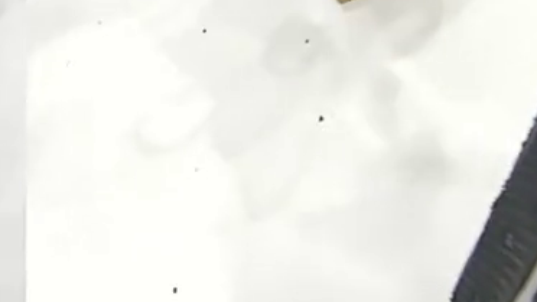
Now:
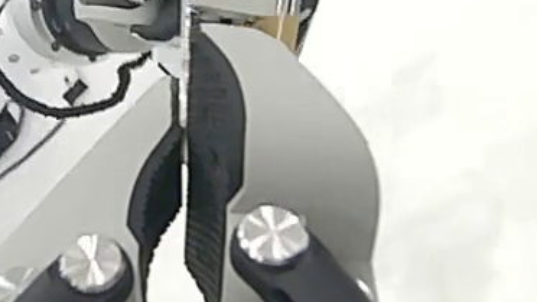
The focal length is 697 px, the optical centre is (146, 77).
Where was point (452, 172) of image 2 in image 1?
out of view
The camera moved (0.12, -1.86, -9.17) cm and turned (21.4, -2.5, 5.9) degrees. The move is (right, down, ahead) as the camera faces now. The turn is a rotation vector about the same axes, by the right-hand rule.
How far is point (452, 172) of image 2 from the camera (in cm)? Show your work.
Match in image 1: out of view, so can't triangulate
Estimated depth: about 35.2 cm
